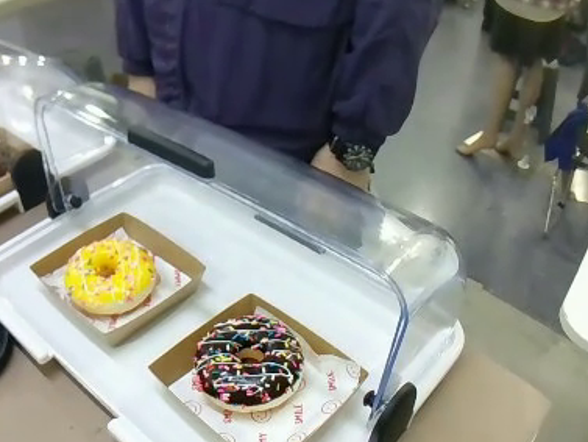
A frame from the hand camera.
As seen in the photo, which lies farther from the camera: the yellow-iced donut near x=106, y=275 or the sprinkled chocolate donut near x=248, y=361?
The yellow-iced donut.
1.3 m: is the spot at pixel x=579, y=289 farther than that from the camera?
No.
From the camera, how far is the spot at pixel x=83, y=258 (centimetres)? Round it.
Around 55 cm.
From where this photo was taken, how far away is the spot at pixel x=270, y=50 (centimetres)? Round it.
Around 75 cm.
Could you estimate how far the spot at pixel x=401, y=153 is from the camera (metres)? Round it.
Around 2.62 m.
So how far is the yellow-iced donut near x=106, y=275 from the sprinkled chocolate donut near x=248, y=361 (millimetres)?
Around 190 mm.
